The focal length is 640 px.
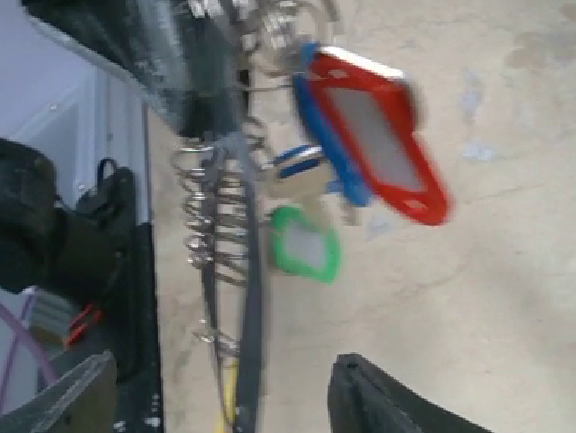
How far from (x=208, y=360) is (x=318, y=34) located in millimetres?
256

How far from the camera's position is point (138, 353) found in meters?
0.45

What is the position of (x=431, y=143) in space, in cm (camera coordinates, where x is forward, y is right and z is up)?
(39.1, 8.5, 4.4)

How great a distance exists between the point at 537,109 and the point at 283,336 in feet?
0.63

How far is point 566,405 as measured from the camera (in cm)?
28.5

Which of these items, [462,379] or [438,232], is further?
[438,232]

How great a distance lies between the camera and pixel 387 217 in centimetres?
38.5

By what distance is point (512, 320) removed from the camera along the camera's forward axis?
1.036 feet

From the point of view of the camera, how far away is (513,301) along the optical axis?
31.9 centimetres

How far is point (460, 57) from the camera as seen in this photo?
40.6 cm

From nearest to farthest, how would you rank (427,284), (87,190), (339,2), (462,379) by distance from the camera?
(462,379) → (427,284) → (339,2) → (87,190)

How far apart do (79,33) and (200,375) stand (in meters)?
0.29

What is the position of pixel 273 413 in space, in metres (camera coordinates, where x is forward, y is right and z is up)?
(0.371, -0.009, -0.115)

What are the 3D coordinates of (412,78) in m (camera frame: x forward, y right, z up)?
(0.422, 0.080, 0.089)

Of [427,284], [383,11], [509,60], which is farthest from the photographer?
[383,11]

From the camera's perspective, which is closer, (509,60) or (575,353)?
(575,353)

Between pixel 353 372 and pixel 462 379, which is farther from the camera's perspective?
pixel 462 379

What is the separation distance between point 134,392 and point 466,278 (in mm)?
244

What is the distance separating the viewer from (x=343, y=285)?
382 mm

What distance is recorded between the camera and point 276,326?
0.40 m

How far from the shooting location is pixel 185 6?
0.14 meters

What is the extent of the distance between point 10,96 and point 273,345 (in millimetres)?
485
